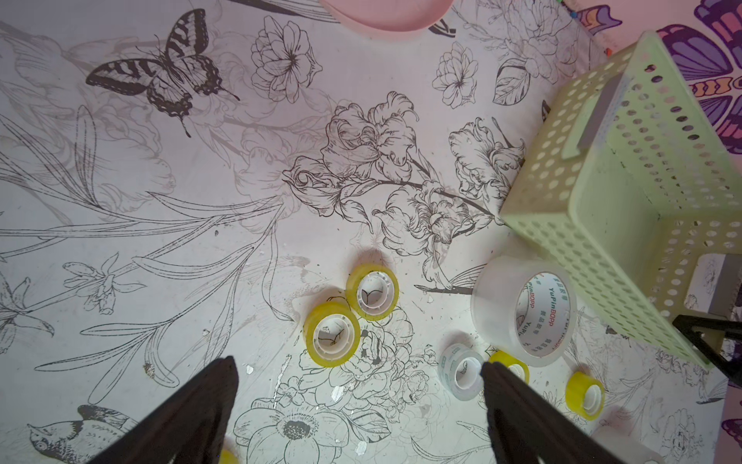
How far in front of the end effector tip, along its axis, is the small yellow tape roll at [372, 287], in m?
0.133

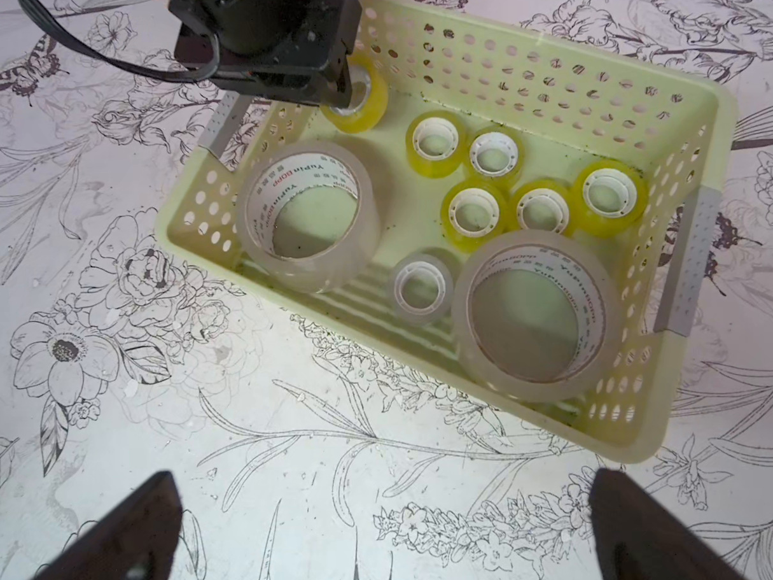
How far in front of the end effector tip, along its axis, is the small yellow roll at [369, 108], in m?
0.262

